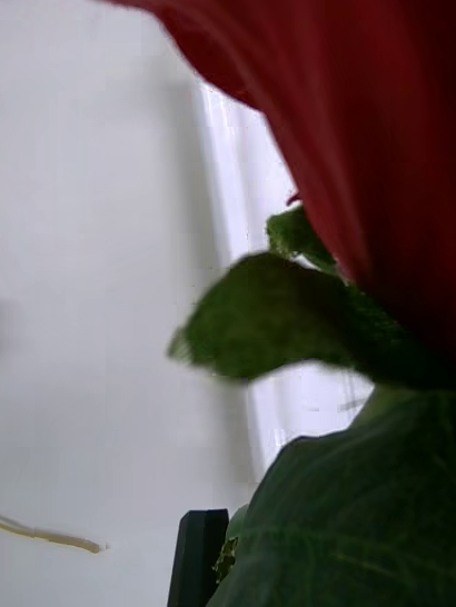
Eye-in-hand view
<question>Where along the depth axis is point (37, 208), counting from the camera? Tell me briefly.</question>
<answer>Point (37, 208) sits 283 mm from the camera.</answer>
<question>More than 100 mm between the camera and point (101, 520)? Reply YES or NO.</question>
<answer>YES</answer>
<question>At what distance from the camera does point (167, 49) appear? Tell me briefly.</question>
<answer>The camera sees point (167, 49) at a depth of 280 mm.</answer>
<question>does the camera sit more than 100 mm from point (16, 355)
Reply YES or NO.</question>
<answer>YES</answer>
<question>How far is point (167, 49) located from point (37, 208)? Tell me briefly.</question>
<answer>distance from point (167, 49) to point (37, 208) is roughly 133 mm</answer>
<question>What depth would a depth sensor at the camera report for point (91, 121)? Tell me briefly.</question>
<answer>The depth of point (91, 121) is 281 mm.</answer>
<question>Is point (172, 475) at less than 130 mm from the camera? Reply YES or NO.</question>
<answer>NO</answer>
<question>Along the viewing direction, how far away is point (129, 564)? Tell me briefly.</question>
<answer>The range from the camera to point (129, 564) is 313 mm.</answer>
